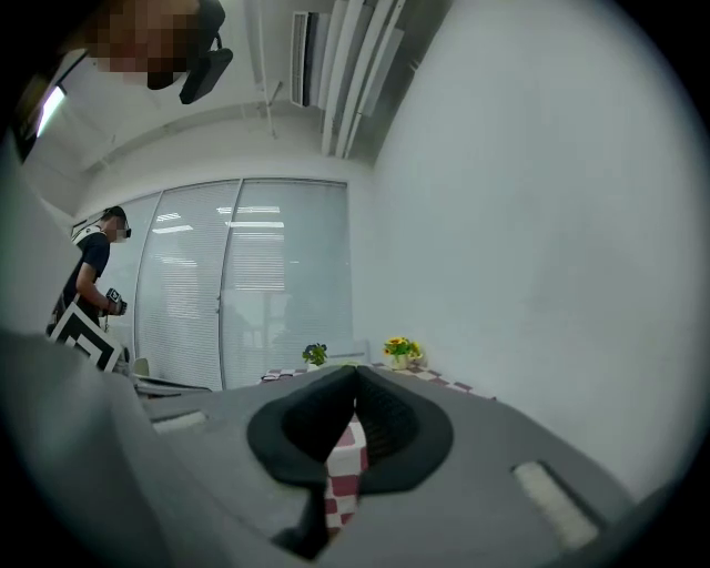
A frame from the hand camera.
Q1. I'd like the distance from the camera to the surface at (350, 182). Use centimeters. Number only.
A1. 166

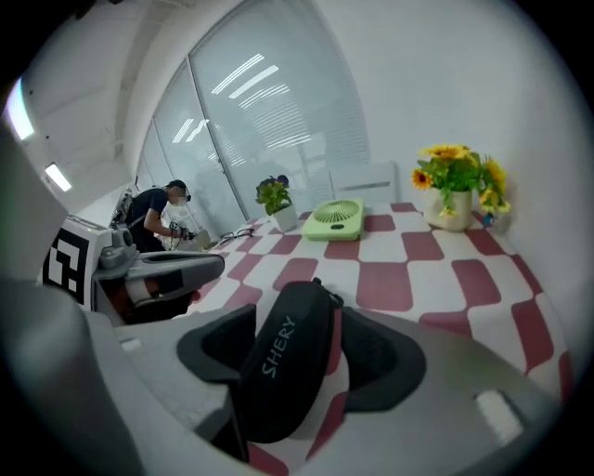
Q2. I'd like the distance from the camera to the surface at (317, 111). Use centimeters. Number only.
A2. 61

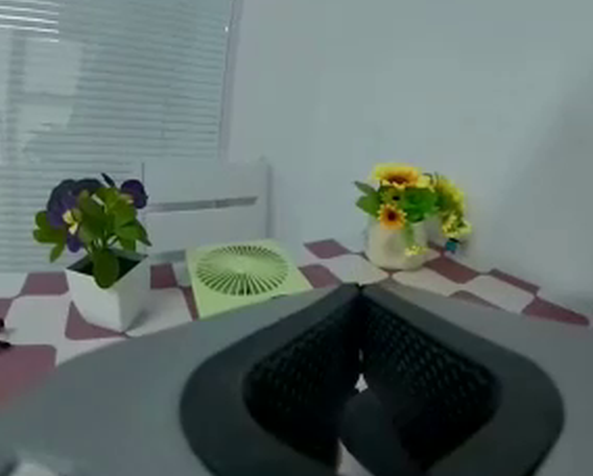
Q3. I'd like the distance from the camera to the surface at (126, 13). Use centimeters. Number only.
A3. 63

